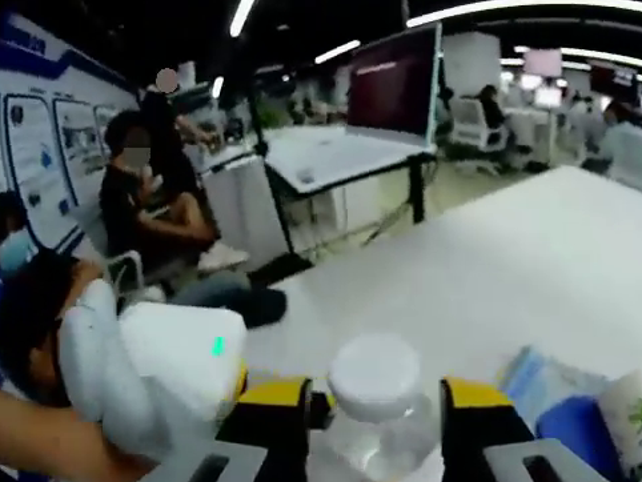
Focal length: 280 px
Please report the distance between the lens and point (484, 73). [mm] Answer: ~3181 mm
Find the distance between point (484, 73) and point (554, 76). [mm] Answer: ~1507 mm
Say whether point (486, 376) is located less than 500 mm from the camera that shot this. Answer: yes
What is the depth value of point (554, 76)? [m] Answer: ~1.860 m
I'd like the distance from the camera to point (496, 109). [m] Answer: ~2.329 m
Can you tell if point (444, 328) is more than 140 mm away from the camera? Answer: yes
